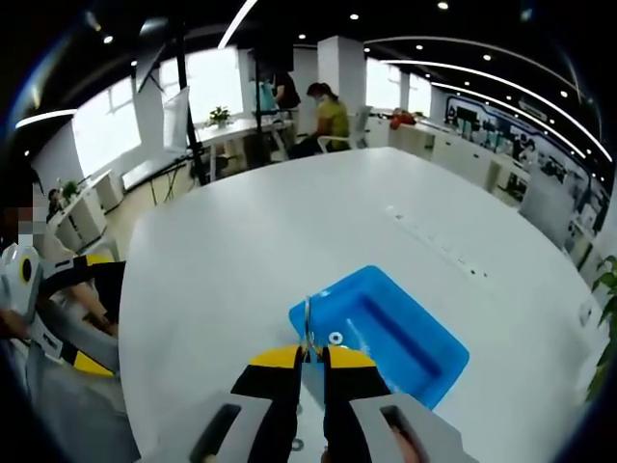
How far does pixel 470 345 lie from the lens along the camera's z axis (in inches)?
7.58

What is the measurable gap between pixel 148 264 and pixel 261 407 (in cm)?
41.9

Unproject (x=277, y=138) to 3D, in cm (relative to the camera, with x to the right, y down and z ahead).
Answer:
(-36.4, -117.3, 195.2)

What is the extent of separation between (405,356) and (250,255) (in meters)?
0.284

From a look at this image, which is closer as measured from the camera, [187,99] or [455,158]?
[187,99]

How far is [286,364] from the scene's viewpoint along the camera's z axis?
0.259 ft

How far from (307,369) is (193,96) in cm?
445.8

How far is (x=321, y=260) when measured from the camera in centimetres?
32.8

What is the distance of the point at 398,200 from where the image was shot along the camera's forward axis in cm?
48.2

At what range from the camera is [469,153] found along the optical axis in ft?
5.320

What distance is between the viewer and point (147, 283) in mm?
287

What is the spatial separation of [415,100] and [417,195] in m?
6.299

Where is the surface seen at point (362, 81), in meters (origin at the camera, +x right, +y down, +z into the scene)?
(1.183, -3.848, 3.458)

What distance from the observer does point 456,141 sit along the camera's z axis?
1.706m

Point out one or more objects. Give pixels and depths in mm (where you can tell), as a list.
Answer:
- container [395, 338]: 218 mm
- tweezers [307, 328]

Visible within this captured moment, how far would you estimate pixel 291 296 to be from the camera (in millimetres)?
276

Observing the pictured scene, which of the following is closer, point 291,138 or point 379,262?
point 379,262

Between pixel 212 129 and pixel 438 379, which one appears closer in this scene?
pixel 438 379
